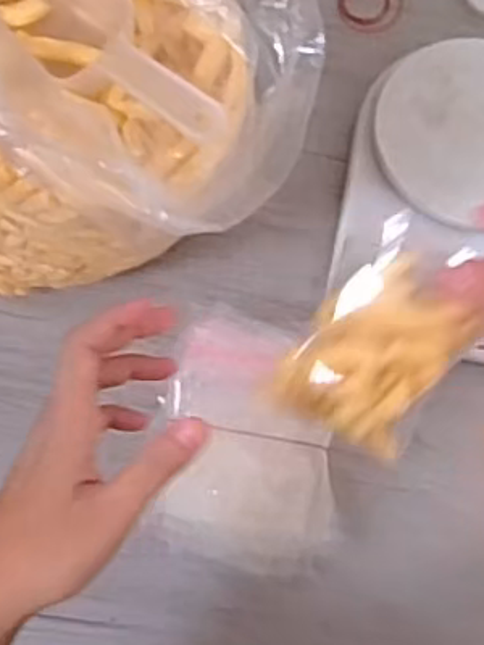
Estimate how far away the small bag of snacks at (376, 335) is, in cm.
39.1
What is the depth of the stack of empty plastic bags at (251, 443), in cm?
54.4
